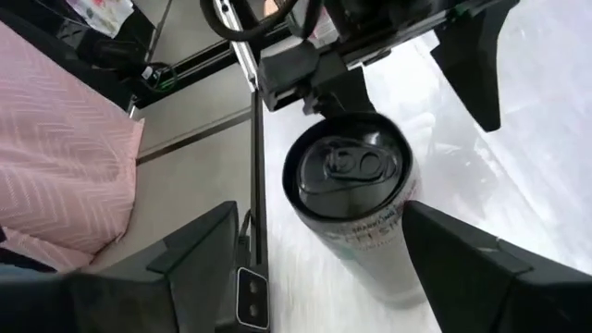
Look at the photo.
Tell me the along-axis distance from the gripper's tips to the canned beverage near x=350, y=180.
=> About 0.015 m
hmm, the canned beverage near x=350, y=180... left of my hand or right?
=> Right
